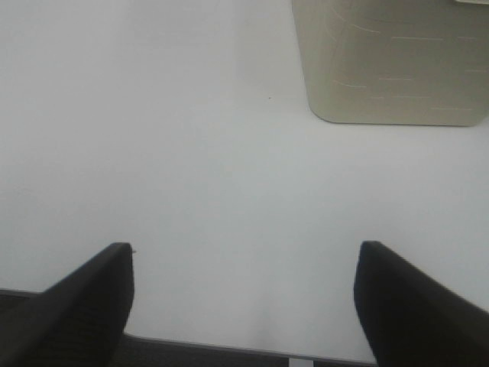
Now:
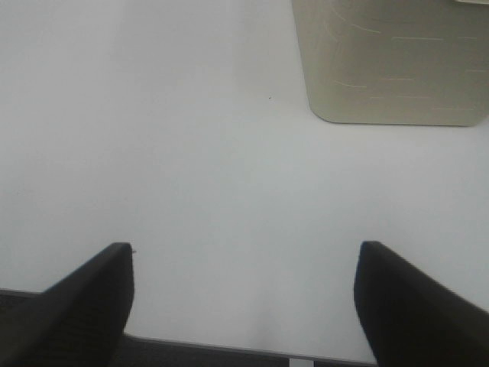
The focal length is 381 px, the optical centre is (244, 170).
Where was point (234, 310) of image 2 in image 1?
[233, 310]
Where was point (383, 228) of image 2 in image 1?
[383, 228]
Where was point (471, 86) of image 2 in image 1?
[471, 86]
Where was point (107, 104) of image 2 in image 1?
[107, 104]
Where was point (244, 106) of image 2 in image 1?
[243, 106]
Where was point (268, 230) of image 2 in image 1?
[268, 230]
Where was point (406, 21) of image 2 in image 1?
[405, 21]
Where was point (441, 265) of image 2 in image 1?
[440, 265]
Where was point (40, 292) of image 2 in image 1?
[40, 292]
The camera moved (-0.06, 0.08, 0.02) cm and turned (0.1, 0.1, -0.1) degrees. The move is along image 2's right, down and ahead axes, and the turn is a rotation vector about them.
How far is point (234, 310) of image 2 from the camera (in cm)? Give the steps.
Same point in image 1: (233, 310)
Lens distortion: small
With the camera's turn undone = (233, 310) rotated by (-0.1, -0.1, 0.1) degrees = (232, 311)
Parallax in x = 232 - 234 = -2 px, too small to triangulate
Estimated depth ~ 32.0 cm
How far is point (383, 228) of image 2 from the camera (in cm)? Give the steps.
Same point in image 1: (383, 228)
Lens distortion: small
With the camera's turn undone = (383, 228) rotated by (-0.1, -0.1, 0.1) degrees = (382, 229)
Parallax in x = 382 - 383 = -1 px, too small to triangulate
Estimated depth ~ 37.1 cm
